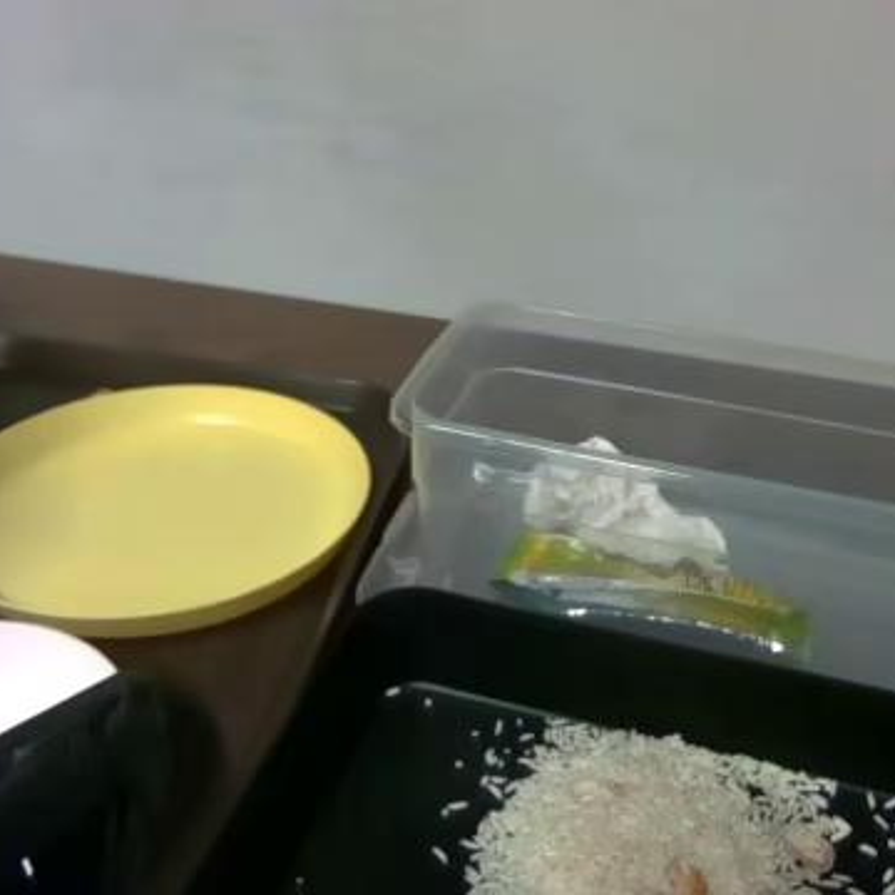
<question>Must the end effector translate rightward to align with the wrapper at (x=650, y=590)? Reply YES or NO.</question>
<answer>YES</answer>
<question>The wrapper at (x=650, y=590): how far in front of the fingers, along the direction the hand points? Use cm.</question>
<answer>Approximately 21.5 centimeters</answer>
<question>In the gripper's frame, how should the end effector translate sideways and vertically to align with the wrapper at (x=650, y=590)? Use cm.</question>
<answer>Right: 4.2 centimeters, down: 12.8 centimeters</answer>
